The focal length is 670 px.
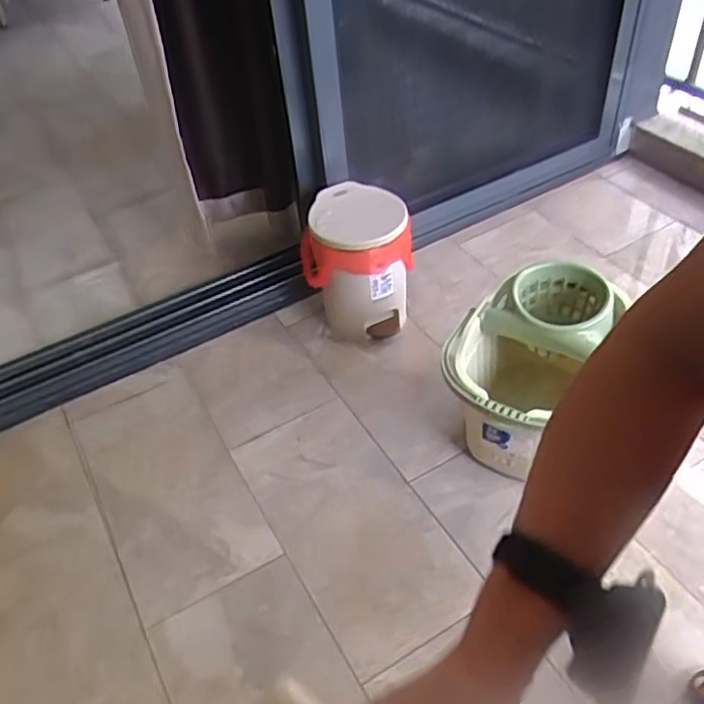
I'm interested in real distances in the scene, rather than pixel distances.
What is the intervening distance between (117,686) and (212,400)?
2.299 ft

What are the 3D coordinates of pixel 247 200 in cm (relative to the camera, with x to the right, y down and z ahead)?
(-33.7, -48.6, 215.2)

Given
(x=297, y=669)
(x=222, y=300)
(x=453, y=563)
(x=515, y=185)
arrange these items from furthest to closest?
1. (x=515, y=185)
2. (x=222, y=300)
3. (x=453, y=563)
4. (x=297, y=669)

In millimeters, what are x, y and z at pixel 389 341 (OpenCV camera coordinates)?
(103, -28, 1859)

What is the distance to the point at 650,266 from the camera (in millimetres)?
2521

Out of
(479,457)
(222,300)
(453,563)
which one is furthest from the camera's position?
(222,300)

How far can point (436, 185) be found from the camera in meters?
1.996

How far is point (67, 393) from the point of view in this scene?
182.6 centimetres

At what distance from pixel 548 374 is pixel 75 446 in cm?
121.2

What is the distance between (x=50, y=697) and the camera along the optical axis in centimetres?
127.8

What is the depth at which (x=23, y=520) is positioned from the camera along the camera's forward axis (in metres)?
1.593

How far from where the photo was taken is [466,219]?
2.179 metres

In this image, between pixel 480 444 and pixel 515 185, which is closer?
pixel 480 444

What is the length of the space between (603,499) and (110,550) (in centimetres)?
134.3

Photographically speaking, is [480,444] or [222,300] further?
[222,300]

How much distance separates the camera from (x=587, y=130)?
7.359ft

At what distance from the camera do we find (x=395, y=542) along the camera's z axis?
57.09 inches

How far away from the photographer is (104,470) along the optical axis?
63.20 inches

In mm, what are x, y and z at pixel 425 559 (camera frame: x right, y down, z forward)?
(155, 435, 1408)

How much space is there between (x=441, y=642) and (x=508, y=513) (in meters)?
0.326

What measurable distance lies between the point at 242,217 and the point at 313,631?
4.274ft

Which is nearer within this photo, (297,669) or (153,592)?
(297,669)

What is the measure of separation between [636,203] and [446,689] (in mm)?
2297
